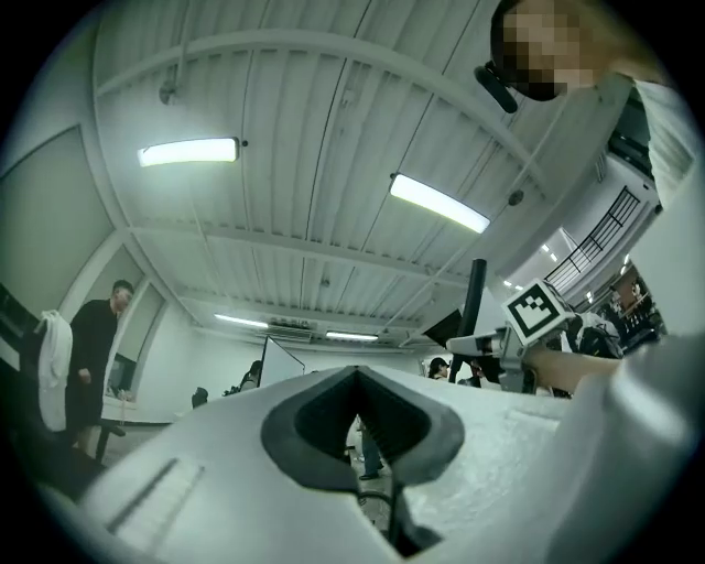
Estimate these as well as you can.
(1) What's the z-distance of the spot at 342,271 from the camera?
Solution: About 8.0 feet
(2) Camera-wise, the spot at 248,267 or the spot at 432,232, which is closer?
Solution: The spot at 432,232
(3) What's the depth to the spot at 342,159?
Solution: About 4.1 feet
